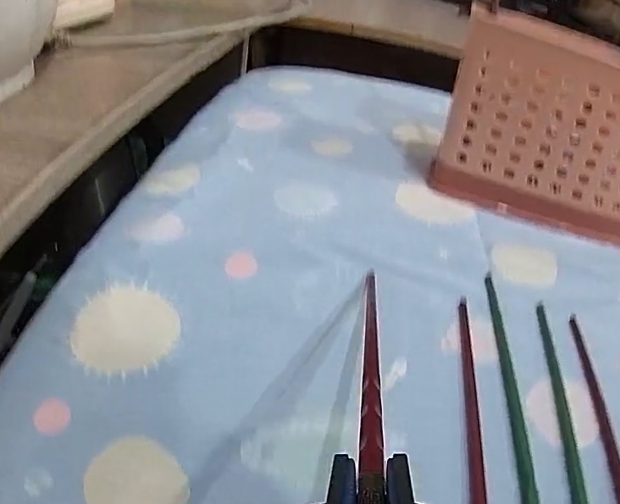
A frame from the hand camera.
From where the picture was taken, the spot at pixel 503,194 is about 15.1 inches away.
From where the picture was taken, the spot at pixel 239,418 is about 9.1 inches away.
From where the picture was taken, the spot at pixel 129,278 is about 11.7 inches away.
From where the picture was taken, the spot at pixel 484,376 is about 10.3 inches away.
From where the picture was taken, the spot at pixel 393,141 is about 18.0 inches away.
